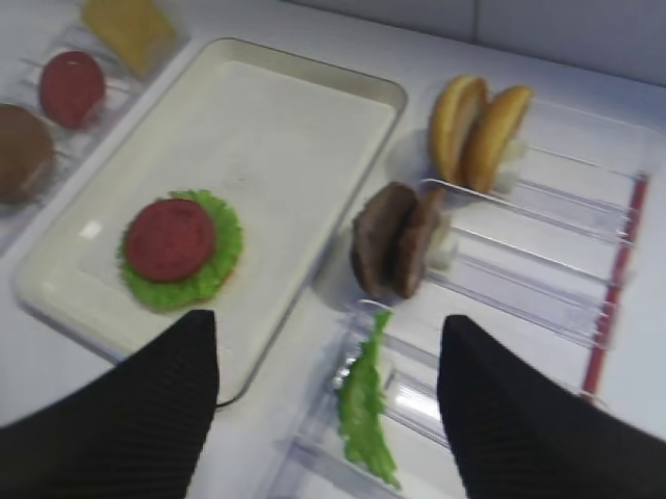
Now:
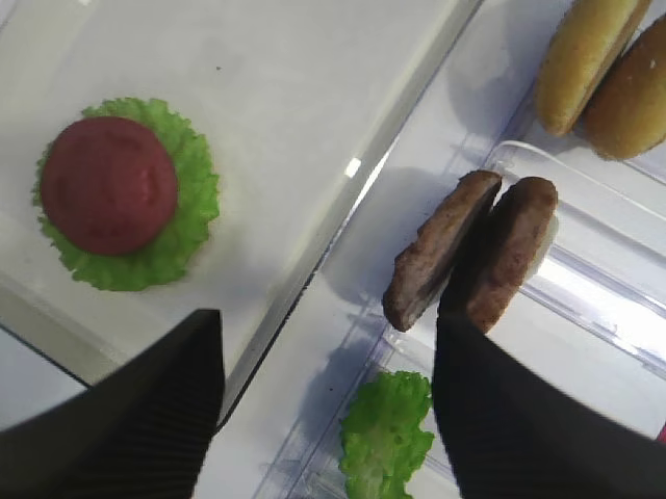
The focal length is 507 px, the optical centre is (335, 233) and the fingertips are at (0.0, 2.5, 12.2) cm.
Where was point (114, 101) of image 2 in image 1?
[175, 192]
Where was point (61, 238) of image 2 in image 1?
[134, 278]
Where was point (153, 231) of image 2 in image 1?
[198, 261]
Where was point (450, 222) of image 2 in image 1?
[381, 197]
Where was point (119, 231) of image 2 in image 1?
[175, 264]
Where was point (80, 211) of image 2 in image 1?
[150, 255]
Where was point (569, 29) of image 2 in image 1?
[435, 110]
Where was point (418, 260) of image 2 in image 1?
[366, 216]
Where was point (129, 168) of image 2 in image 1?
[184, 227]
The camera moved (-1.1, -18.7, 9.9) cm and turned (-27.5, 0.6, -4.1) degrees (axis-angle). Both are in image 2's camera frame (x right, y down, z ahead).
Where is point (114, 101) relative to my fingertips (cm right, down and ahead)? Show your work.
In image 1: (175, 192)
Lens distortion: small
With the camera's turn undone = (175, 192) rotated by (27.5, -0.6, 4.1) degrees = (153, -101)
Parallax in y = -101 - 101 = -202 px
Pixels from centre = -101 - 233 = -334 px
Depth = (focal length * move down - pixels from centre * move ahead) / parallax = (507 * (-18.7) - (-334) * 9.9) / (-202) = (-9480.9 - (-3306.6)) / (-202) = -6174.3 / (-202) = 30.6 cm
Right of the camera = (x - centre x) * depth / focal length = (114 - 335) * 30.6 / 507 = -13.3 cm
Down from the camera = (y - centre y) * depth / focal length = (101 - 233) * 30.6 / 507 = -8.0 cm
From the fingertips = (right, down, depth) - fingertips = (-13.3, -8.0, 30.6) - (0.0, 2.5, 12.2) = (-13.3, -10.5, 18.4) cm
If I closed now, would that point be between the fingertips? no
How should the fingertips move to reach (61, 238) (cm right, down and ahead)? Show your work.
In image 1: (134, 278)
Lens distortion: small
With the camera's turn undone = (134, 278) rotated by (27.5, -0.6, 4.1) degrees = (117, 7)
Parallax in y = 7 - 238 = -231 px
Pixels from centre = 7 - 233 = -226 px
Depth = (focal length * move down - pixels from centre * move ahead) / parallax = (507 * (-18.7) - (-226) * 9.9) / (-231) = (-9480.9 - (-2237.4)) / (-231) = -7243.5 / (-231) = 31.4 cm
Right of the camera ≈ -16.8 cm
Down from the camera ≈ 0.3 cm
From the fingertips = (right, down, depth) - fingertips = (-16.8, 0.3, 31.4) - (0.0, 2.5, 12.2) = (-16.8, -2.2, 19.2) cm
If I closed now, would that point be between the fingertips? no
